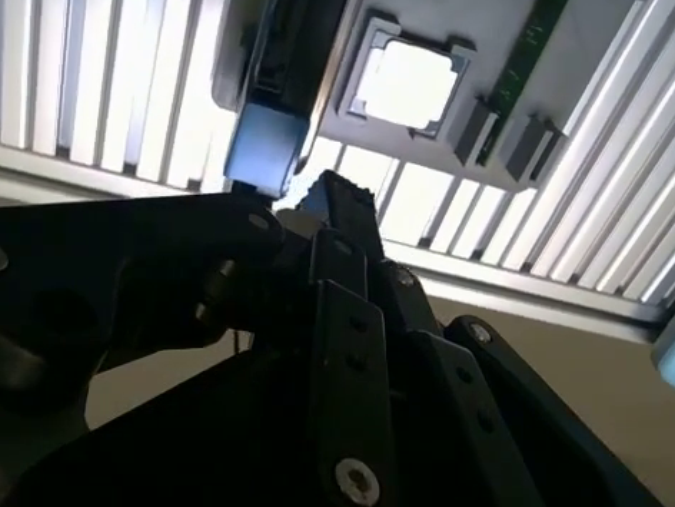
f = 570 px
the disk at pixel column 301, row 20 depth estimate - 15.6 centimeters
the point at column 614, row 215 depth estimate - 38.4 centimeters
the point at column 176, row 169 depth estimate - 34.3 centimeters
